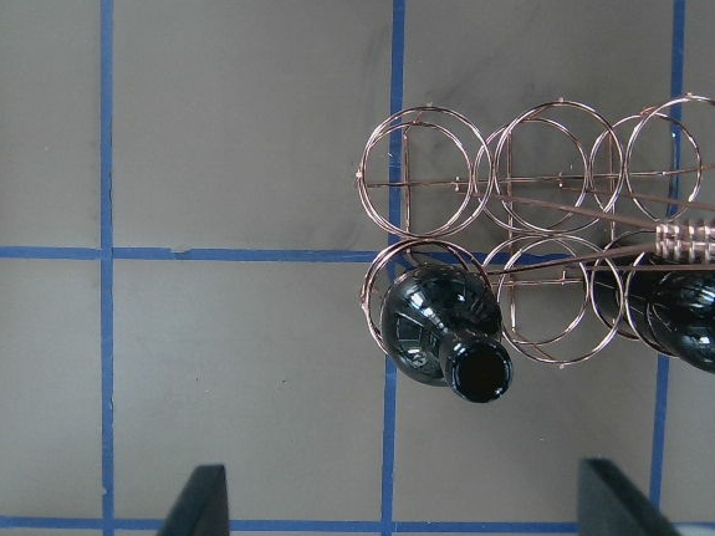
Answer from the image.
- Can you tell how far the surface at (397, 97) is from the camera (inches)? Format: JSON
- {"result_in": 18.9}
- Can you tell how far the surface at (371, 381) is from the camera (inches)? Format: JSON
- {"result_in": 19.7}
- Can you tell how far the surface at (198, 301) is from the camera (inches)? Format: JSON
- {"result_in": 19.4}
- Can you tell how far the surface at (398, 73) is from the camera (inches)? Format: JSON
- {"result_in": 18.9}
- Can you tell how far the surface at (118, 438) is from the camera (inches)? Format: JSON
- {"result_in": 19.8}
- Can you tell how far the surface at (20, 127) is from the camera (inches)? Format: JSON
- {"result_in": 18.9}
